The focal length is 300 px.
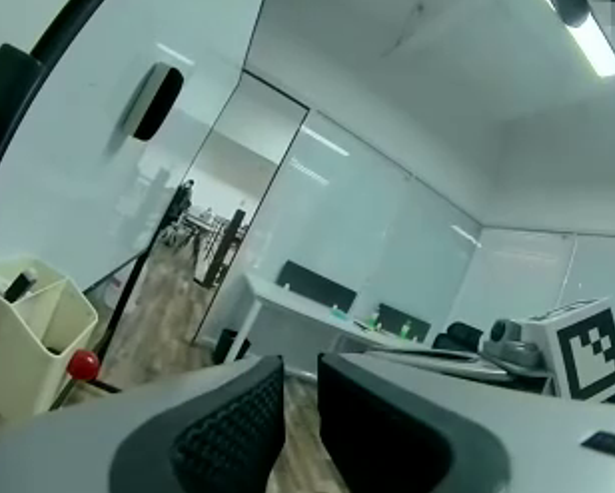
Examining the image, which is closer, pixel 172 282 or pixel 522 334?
pixel 522 334

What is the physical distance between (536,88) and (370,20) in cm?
172.2

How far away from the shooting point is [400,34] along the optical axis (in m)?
2.430

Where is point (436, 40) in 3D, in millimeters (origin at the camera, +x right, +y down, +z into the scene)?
(1229, -1881, 2315)

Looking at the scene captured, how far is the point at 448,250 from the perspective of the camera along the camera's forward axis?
9.583 ft

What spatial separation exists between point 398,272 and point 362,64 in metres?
1.992

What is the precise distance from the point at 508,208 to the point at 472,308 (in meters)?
1.088

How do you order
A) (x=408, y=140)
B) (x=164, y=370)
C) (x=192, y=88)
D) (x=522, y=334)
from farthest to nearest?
(x=408, y=140), (x=164, y=370), (x=192, y=88), (x=522, y=334)

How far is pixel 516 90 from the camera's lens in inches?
94.70

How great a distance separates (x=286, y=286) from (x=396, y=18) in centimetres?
260.7

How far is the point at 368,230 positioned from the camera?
8.802ft

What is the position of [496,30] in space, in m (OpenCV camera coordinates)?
(1.600, -1.737, 1.907)

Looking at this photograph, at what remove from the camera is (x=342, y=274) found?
8.717 feet

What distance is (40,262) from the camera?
282 millimetres

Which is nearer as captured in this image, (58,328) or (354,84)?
(58,328)

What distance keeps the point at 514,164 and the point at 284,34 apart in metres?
2.750

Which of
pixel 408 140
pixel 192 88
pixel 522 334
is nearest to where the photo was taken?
pixel 522 334

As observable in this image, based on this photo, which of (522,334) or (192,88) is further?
(192,88)

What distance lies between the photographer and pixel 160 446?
58 millimetres

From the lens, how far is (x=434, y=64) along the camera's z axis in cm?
264.3

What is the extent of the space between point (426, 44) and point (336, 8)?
934 mm

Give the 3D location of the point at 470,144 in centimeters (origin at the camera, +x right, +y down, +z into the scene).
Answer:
(172.4, -103.7, 285.4)

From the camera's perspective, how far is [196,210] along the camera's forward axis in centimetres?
273.0
